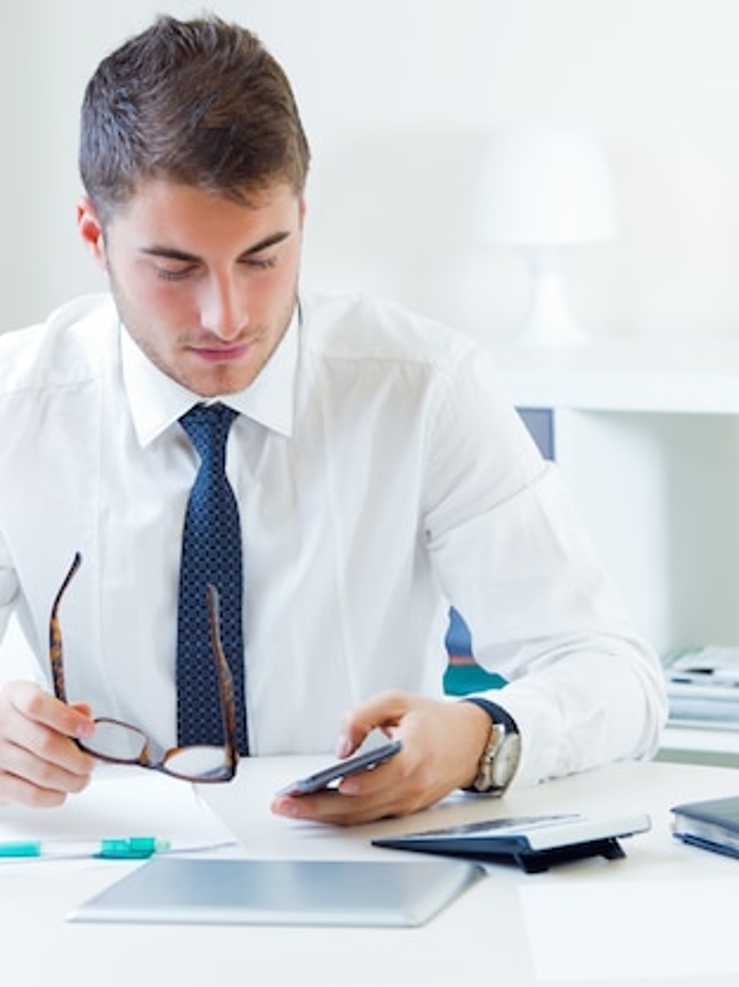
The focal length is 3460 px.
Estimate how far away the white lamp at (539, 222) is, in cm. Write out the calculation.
Endpoints: (546, 127), (546, 346)
Physical span ≈ 25.7 cm
Span in pixels = 346 − 127 = 219 px
Depth = focal length × physical span ÷ span in pixels = 3460 × 25.7 ÷ 219 = 406.0 cm
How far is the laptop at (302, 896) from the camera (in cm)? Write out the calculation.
Endpoints: (101, 891), (461, 893)
Physical span ≈ 24.6 cm
Span in pixels = √((461 − 101)² + (893 − 891)²) = 360 px
Depth = focal length × physical span ÷ span in pixels = 3460 × 24.6 ÷ 360 = 236.4 cm
